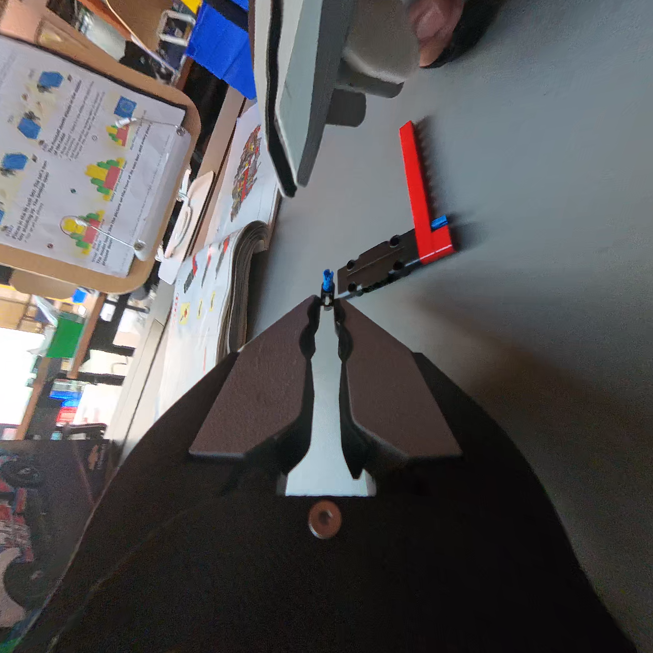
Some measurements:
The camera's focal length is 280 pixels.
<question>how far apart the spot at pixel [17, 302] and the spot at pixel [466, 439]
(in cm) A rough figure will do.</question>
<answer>around 737 cm</answer>
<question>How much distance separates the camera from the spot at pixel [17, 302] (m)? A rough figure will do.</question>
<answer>around 4.95 m</answer>
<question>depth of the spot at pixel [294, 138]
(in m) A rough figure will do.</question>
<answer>around 0.11 m</answer>
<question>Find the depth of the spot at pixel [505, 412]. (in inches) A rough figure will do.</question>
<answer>around 4 in</answer>
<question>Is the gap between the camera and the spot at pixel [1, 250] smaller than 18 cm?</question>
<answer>no</answer>
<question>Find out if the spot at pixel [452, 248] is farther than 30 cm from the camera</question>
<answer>no</answer>
